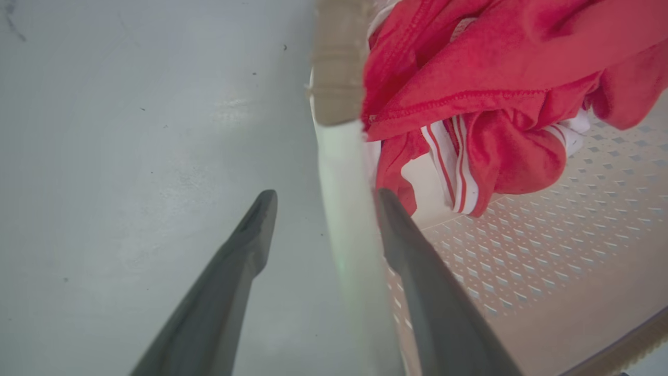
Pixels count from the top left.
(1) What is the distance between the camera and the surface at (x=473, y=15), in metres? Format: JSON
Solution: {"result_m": 0.164}
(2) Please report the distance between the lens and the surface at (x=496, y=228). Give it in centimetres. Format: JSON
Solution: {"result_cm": 25.3}
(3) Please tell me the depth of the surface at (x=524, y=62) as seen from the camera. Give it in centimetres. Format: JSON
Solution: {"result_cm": 15.4}
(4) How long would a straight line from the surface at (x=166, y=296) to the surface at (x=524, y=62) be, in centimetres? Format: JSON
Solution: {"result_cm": 32.7}
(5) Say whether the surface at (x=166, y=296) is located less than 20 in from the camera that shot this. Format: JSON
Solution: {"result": true}
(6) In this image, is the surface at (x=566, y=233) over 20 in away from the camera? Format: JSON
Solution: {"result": false}
